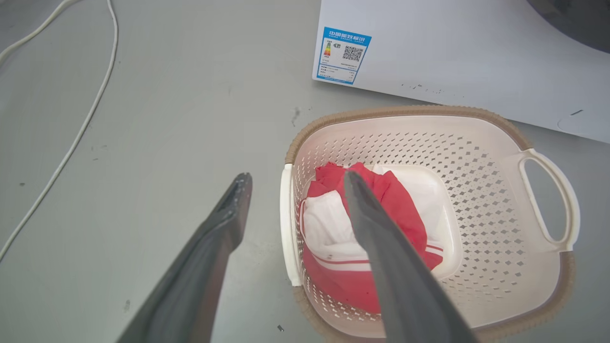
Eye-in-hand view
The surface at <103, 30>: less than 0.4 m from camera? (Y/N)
N
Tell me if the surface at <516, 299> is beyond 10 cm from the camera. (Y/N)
Y
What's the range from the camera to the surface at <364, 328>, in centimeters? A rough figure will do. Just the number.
23
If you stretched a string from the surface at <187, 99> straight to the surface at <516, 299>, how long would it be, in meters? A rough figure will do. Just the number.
0.60
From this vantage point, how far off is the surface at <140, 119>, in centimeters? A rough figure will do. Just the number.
46
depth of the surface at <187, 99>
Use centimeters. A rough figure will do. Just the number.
48
